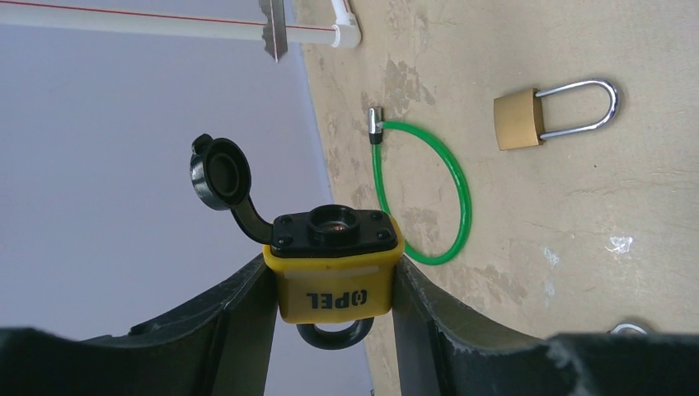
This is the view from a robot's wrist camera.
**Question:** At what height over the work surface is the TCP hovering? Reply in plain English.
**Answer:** To bring its tips level with the work surface, the hand must descend 11.4 in.

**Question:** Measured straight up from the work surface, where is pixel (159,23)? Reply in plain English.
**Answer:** Relative to the work surface, the height of pixel (159,23) is 11.6 in.

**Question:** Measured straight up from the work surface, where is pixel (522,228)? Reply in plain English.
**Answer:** Measured up from the work surface, pixel (522,228) is at 0.0 in.

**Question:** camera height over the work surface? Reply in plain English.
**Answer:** The camera is 14.0 in above the work surface.

